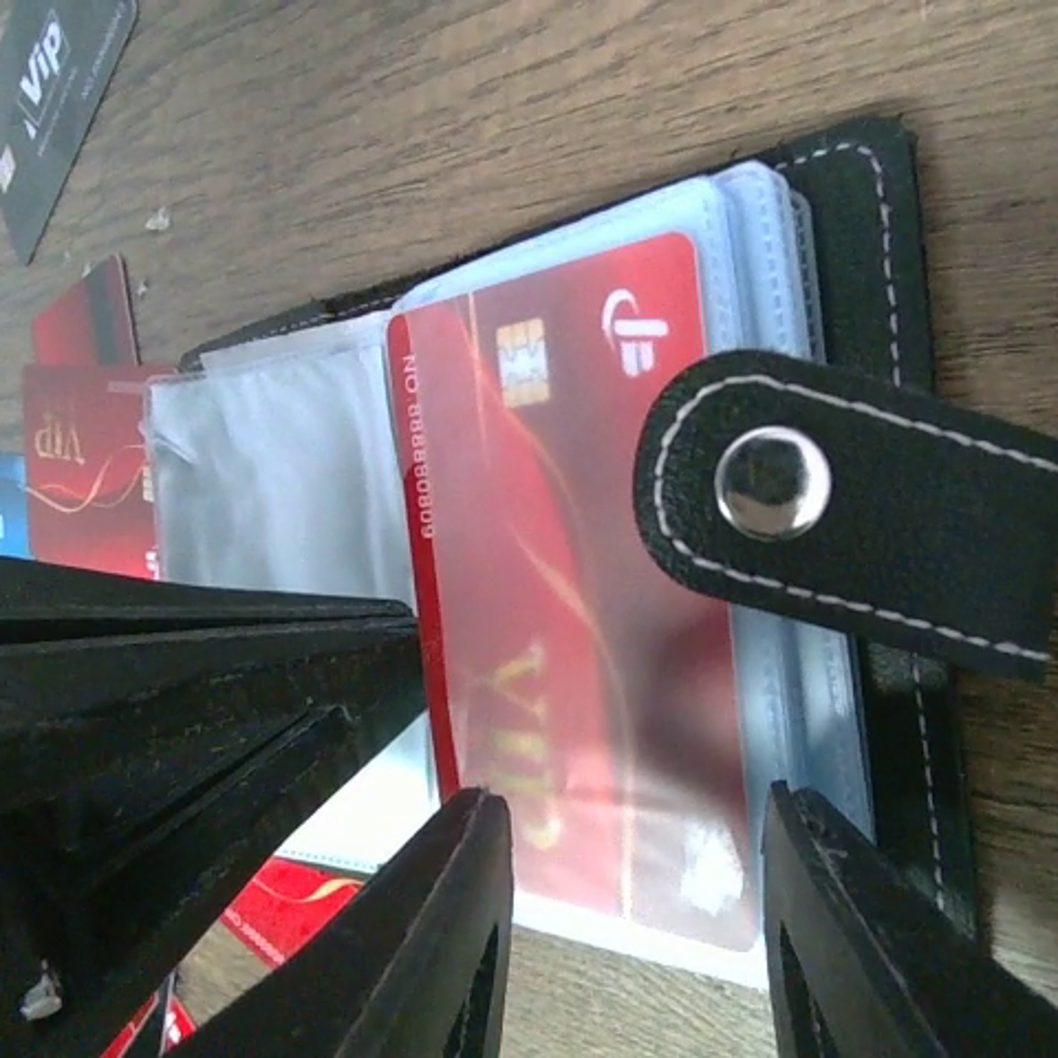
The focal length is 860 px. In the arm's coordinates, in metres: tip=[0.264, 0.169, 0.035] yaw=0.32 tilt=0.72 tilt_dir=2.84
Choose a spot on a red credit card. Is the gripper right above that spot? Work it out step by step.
Red credit card: pixel (578, 673)
Going straight down, the gripper lands at: (684, 812)
Offset right in the image ≈ -0.015 m
Offset up in the image ≈ 0.015 m
Image right, in the arm's axes = (cos(yaw), sin(yaw)) = (cos(0.32), sin(0.32)) = (0.949, 0.315)
Image up, in the arm's axes = (-sin(yaw), cos(yaw)) = (-0.315, 0.949)
Move = offset right × image right + offset up × image up = -0.015 × (0.949, 0.315) + 0.015 × (-0.315, 0.949) = (-0.019, 0.010) m
Goal = tip + move = (0.264, 0.169) + (-0.019, 0.010) = (0.245, 0.179) m
Distance to move = √((-0.019)² + 0.010²) = 0.021 m
Lined up (within 0.02 m)? 0.021 ≥ 0.02, so no
